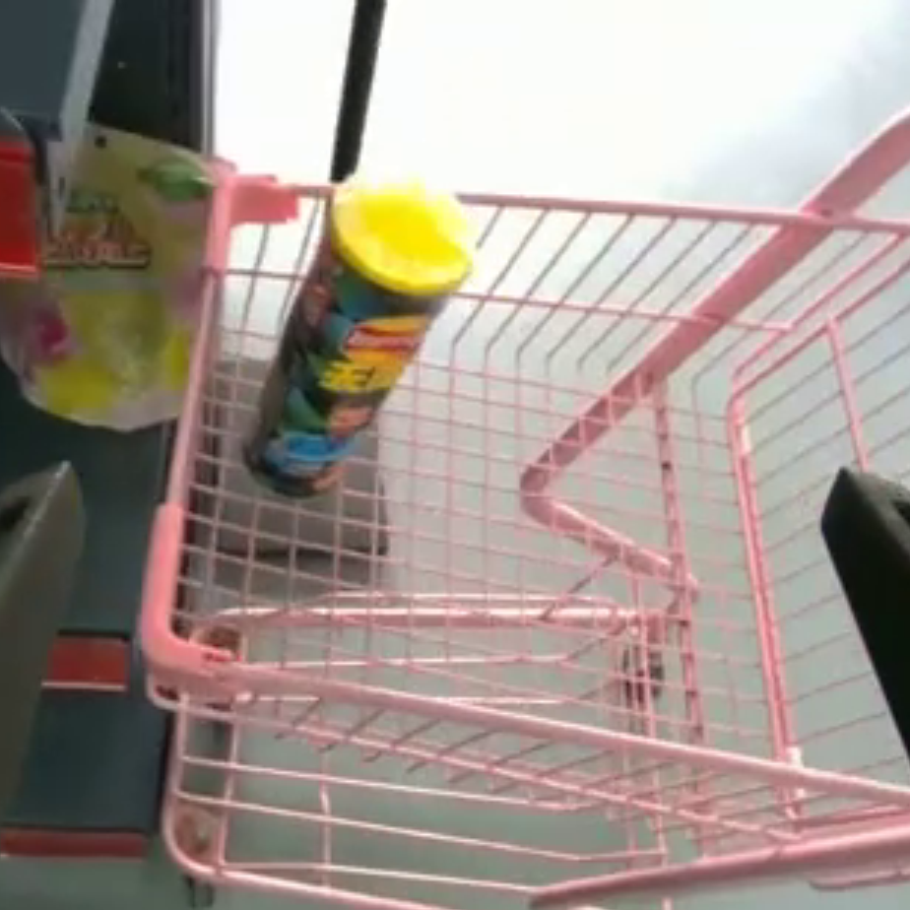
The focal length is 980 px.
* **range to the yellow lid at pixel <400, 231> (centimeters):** 42.7
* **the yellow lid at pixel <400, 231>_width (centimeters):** 6.0
